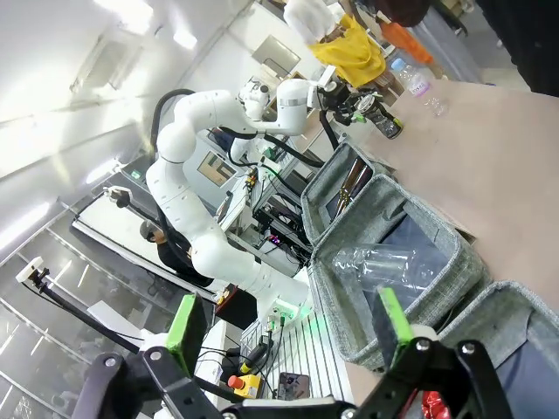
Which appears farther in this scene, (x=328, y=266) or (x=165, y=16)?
(x=165, y=16)

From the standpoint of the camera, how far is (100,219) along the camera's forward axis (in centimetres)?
373.5

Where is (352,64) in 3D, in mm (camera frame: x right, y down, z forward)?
(539, -1142, 2159)

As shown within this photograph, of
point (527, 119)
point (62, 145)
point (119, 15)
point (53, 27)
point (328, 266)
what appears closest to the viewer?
point (527, 119)

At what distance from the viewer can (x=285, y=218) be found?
92.53 inches

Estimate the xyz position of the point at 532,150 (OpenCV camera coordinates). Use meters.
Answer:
(0.400, -0.104, 0.385)

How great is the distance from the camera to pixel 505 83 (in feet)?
5.682

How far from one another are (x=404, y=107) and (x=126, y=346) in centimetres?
97.0

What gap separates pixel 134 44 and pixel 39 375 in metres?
3.512

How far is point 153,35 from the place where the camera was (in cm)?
269.1

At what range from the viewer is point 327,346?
773 millimetres

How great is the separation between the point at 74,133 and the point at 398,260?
10.658ft

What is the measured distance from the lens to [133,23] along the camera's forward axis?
2177 mm

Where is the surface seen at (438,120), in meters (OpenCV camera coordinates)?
(0.381, -0.232, 0.677)

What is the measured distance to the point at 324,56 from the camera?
2.194 metres

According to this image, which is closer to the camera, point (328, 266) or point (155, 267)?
point (328, 266)

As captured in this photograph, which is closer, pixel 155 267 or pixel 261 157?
pixel 261 157

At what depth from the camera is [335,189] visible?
0.919 metres

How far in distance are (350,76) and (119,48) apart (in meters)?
2.023

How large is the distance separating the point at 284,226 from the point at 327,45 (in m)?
1.408

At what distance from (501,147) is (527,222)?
0.581ft

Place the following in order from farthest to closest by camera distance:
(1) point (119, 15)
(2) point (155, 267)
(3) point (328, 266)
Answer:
(2) point (155, 267) → (1) point (119, 15) → (3) point (328, 266)

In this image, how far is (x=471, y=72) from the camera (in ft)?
5.900
